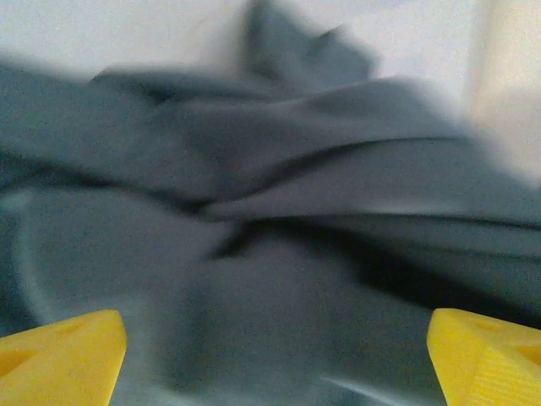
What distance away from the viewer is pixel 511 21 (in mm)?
577

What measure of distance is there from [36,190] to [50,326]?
0.101m

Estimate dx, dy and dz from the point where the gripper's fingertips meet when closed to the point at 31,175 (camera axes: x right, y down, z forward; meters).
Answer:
(-0.116, -0.048, 0.064)

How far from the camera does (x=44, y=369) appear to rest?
0.210 ft

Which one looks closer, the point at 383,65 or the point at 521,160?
the point at 383,65

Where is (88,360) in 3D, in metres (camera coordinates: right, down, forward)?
(-0.044, 0.038, 0.078)

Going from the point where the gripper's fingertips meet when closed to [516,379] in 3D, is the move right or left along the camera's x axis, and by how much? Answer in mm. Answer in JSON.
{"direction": "right", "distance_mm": 45}

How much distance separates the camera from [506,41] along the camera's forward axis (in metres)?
0.586

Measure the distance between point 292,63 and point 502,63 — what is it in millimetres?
534

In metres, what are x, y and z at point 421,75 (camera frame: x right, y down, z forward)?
(0.203, -0.171, 0.446)

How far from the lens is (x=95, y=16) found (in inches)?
7.10

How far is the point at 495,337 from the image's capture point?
0.234ft

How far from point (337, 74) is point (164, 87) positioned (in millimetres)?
184

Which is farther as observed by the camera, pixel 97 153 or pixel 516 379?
pixel 97 153

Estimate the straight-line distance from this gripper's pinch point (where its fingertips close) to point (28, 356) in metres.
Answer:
0.058

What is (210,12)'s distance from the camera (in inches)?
8.89

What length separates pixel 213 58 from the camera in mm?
233

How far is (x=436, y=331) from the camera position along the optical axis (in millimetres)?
90

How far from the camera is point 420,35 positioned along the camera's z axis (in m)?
0.424

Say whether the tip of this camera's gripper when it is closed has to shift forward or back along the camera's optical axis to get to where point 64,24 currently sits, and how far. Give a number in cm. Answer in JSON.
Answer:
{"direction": "forward", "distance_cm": 7.9}

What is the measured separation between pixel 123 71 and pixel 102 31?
0.023m

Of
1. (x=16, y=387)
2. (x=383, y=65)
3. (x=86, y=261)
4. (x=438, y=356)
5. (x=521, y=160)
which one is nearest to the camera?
(x=16, y=387)

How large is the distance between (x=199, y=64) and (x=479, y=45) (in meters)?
0.564

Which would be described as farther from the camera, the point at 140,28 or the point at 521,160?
the point at 521,160

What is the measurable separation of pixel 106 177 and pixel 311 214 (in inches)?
4.14

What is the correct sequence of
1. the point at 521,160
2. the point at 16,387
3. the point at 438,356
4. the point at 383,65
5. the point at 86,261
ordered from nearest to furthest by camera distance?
the point at 16,387
the point at 438,356
the point at 86,261
the point at 383,65
the point at 521,160

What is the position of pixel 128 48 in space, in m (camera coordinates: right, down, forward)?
(-0.084, -0.091, 0.195)
